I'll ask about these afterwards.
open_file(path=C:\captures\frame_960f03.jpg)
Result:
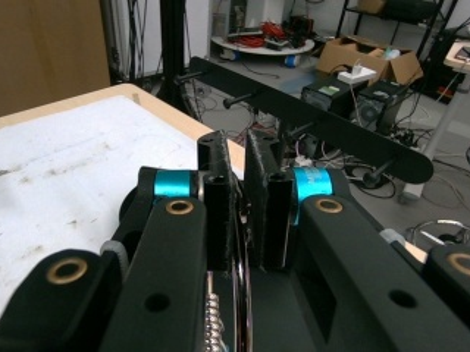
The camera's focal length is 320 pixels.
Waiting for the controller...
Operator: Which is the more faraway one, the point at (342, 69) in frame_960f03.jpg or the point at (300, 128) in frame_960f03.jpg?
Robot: The point at (342, 69) in frame_960f03.jpg, I'd say.
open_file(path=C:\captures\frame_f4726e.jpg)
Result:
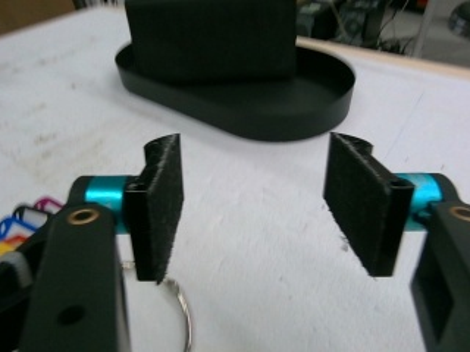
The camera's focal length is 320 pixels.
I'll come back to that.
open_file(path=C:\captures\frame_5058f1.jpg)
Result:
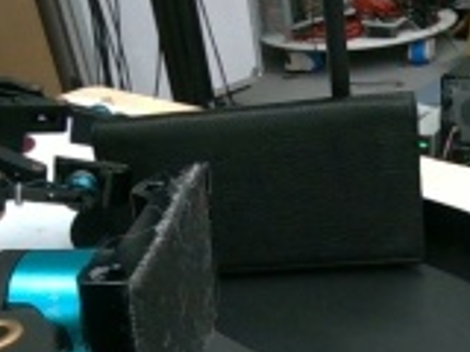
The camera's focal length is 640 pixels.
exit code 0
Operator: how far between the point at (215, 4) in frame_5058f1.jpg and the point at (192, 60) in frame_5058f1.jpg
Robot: About 99.4 centimeters apart.
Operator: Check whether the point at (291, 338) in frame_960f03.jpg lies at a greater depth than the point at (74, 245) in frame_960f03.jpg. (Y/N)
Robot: N
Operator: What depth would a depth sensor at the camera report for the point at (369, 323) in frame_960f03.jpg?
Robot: 5.1 centimeters, roughly.
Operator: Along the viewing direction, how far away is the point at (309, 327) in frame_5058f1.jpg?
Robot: 32.8 centimeters.
